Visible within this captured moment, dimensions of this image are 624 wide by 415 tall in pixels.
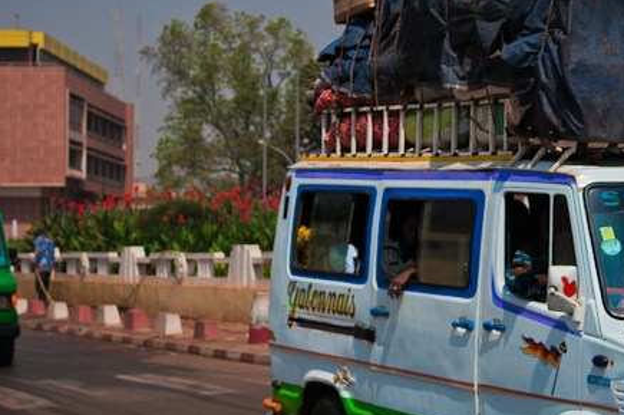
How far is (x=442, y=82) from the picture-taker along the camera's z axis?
9171 mm

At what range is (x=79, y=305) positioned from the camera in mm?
34957

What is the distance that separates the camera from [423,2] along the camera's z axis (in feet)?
30.9

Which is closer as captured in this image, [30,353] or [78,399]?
[78,399]

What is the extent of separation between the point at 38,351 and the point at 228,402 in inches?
379

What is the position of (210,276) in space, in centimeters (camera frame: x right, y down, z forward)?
(-227, 154, 3084)

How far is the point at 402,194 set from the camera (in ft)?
31.0

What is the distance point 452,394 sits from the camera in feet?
28.5

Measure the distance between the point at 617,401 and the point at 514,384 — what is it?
1030 mm

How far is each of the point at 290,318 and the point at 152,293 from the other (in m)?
22.4

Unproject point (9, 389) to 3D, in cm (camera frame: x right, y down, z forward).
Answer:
(-388, 235, 1799)

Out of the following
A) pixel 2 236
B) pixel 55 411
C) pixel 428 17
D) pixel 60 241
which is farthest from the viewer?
pixel 60 241

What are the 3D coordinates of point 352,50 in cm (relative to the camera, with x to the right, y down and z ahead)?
(32, -124, 1080)

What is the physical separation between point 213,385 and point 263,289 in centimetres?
945

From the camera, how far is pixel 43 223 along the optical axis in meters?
44.3

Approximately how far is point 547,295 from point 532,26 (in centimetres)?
171

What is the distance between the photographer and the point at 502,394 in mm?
8198

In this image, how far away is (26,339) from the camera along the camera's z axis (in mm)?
28230

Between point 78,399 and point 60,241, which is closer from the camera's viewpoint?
point 78,399

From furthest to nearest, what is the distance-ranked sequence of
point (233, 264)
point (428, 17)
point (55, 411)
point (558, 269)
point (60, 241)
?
point (60, 241) > point (233, 264) > point (55, 411) > point (428, 17) > point (558, 269)

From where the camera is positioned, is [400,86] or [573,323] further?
[400,86]

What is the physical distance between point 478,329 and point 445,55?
1.96 metres

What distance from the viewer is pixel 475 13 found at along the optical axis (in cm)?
891
